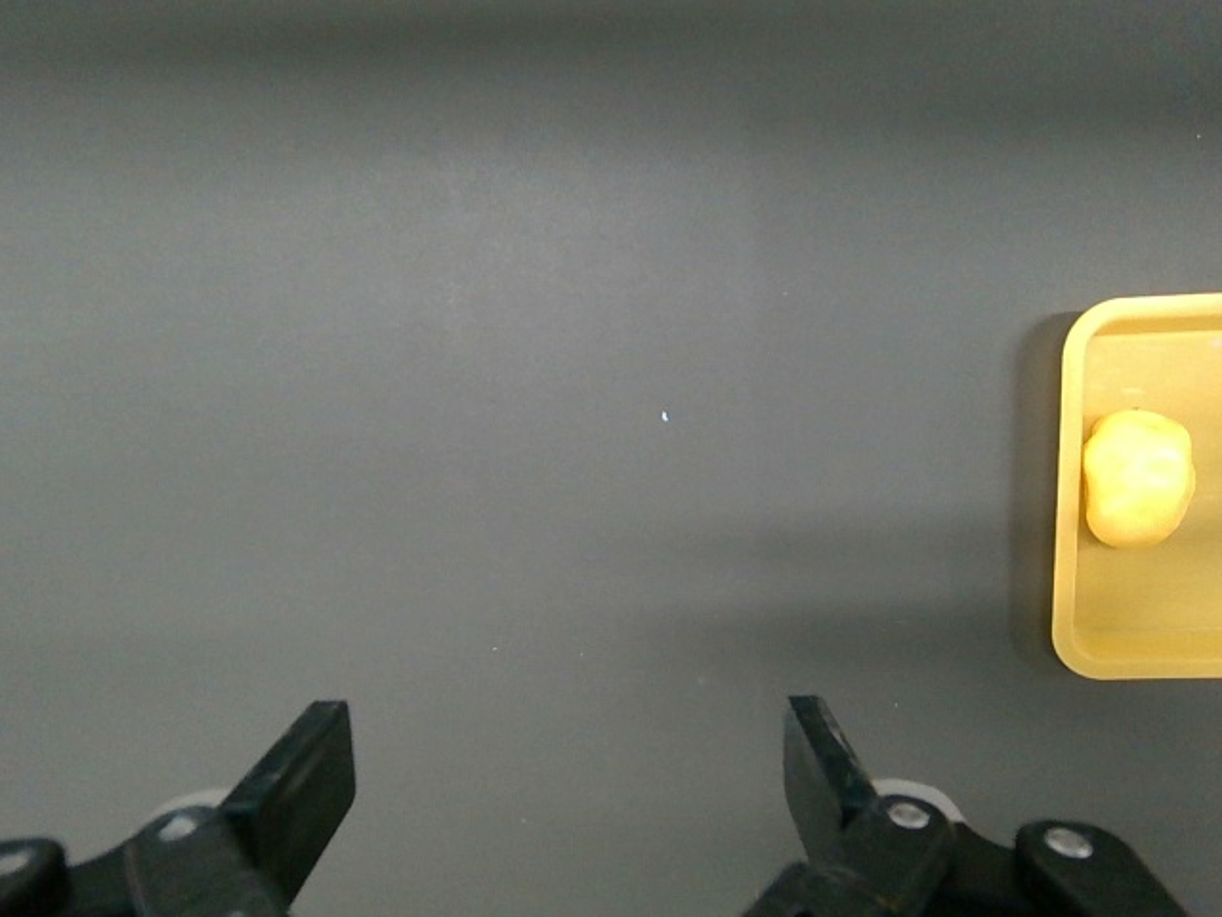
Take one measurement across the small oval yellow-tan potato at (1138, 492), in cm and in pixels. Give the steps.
True size ≈ 9.2 cm
Endpoints: (1138, 409), (1138, 545)
Apparent size = 545 - 409 = 136 px
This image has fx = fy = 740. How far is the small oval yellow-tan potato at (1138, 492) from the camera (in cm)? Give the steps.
Depth = focal length · true size / apparent size = 740 · 9.2 / 136 = 50.1 cm
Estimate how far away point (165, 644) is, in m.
0.589
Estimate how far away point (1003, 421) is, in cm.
52.7
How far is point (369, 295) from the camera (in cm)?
54.1
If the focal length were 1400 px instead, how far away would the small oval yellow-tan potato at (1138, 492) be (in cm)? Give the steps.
Depth = focal length · true size / apparent size = 1400 · 9.2 / 136 = 94.7 cm
